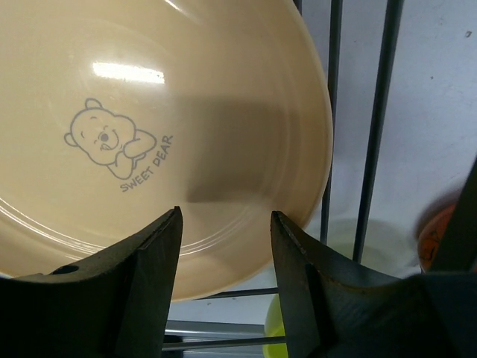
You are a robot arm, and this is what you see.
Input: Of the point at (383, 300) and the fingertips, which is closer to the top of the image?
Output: the fingertips
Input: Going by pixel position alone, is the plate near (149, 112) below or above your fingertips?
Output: above
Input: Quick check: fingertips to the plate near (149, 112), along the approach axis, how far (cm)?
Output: 4 centimetres
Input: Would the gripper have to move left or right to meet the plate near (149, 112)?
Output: left
